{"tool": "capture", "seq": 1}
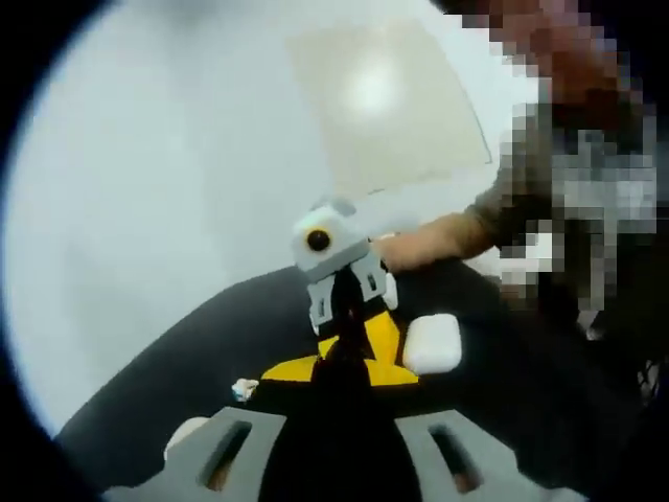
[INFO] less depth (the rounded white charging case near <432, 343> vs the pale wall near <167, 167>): The rounded white charging case
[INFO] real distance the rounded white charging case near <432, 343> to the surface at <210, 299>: 74 centimetres
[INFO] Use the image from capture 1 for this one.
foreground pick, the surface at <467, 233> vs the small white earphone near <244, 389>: The small white earphone near <244, 389>
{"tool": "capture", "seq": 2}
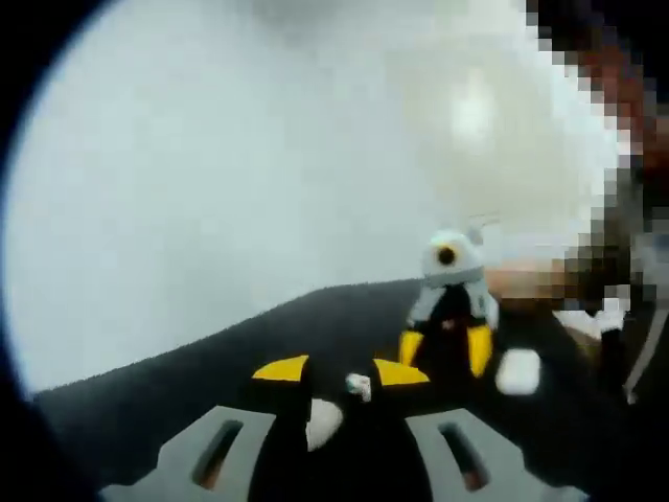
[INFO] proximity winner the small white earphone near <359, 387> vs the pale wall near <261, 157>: The small white earphone
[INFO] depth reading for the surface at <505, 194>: 57 centimetres
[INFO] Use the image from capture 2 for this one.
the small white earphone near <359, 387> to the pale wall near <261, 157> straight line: 71 centimetres
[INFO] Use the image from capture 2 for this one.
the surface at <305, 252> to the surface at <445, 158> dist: 61 centimetres
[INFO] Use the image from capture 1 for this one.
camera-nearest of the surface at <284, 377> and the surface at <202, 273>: The surface at <284, 377>
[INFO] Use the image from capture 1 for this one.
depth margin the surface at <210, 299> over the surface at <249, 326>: 33 centimetres
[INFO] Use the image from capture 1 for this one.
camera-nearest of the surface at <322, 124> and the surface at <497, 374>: The surface at <497, 374>
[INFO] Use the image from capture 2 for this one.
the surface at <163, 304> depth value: 36 centimetres
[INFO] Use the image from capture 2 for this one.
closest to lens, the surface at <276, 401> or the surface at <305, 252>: The surface at <276, 401>
